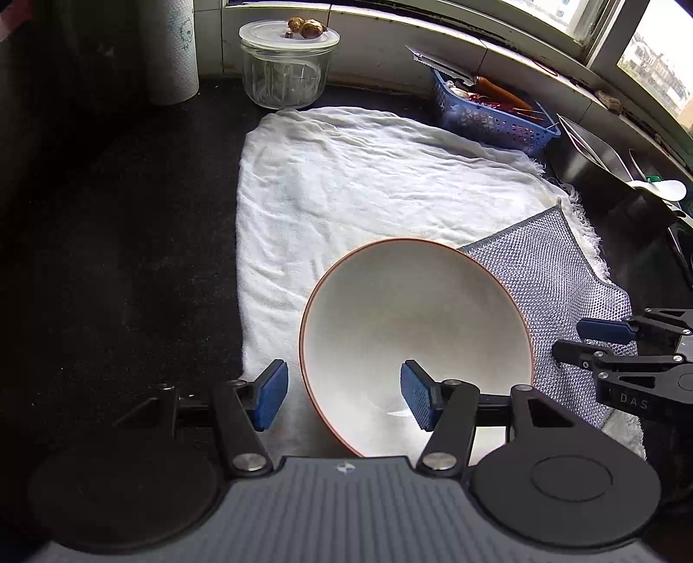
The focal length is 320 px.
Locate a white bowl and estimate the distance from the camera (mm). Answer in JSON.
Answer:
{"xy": [415, 328], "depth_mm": 174}

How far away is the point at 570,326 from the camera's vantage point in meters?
0.228

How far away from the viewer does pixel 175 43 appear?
0.770ft

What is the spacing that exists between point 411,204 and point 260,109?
197mm

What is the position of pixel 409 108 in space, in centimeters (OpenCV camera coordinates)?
(7.9, -21.9, 34.8)

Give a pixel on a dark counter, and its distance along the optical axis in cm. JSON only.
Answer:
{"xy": [108, 259], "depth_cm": 19.5}

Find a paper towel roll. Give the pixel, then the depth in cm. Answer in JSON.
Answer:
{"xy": [171, 47], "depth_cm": 23.6}

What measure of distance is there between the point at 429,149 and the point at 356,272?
21.8 centimetres

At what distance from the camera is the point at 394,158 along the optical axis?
28.9cm

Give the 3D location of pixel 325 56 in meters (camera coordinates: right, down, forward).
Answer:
(-0.020, -0.230, 0.263)

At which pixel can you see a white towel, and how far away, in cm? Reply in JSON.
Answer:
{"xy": [346, 182], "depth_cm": 26.1}

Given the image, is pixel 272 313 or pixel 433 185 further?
pixel 433 185

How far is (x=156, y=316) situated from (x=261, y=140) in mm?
182

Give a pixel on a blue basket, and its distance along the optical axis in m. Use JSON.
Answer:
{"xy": [489, 113], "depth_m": 0.287}

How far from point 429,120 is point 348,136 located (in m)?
0.123

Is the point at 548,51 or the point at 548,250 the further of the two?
the point at 548,51

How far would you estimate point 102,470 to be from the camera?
45mm

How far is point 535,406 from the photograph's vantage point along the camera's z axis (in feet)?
0.249

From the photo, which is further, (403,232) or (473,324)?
(403,232)

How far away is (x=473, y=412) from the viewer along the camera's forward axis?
0.254 feet

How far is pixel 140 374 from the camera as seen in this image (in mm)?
163

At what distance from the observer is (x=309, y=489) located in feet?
0.161
